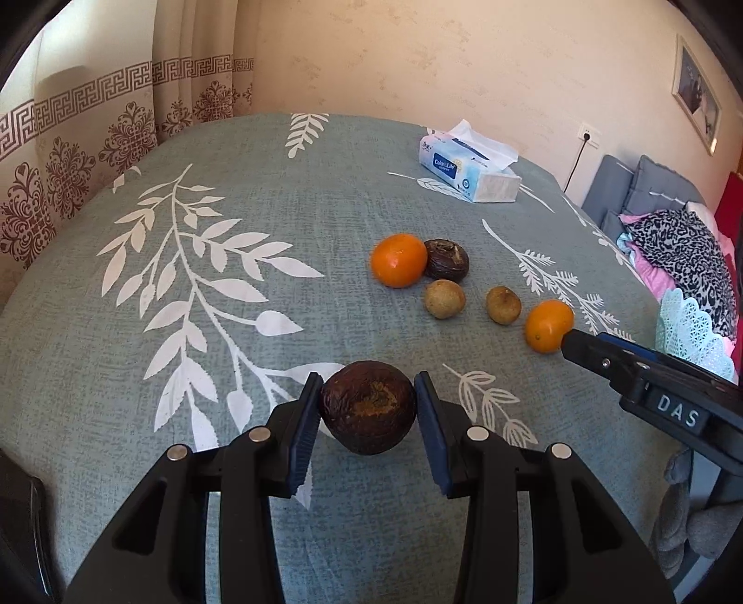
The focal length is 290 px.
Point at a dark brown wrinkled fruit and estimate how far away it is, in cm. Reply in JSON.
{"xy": [367, 403], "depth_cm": 10.0}
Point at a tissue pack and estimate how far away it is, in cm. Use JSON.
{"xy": [478, 170], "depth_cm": 28.7}
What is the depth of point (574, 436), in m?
0.137
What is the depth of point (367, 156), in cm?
35.5
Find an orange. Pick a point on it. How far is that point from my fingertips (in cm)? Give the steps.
Where the fingertips would meet: at (367, 381), depth ≈ 13.1 cm
Orange: at (398, 259), depth ≈ 18.6 cm
Forward = object depth - fingertip depth = 18.6 - 13.1 = 5.5 cm
Right of the fingertips ≈ 2.0 cm
Down from the fingertips ≈ -6.6 cm
Total distance = √(forward² + right² + down²) = √(5.5² + 2.0² + (-6.6)²) = 8.8 cm
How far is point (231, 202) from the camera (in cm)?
24.1
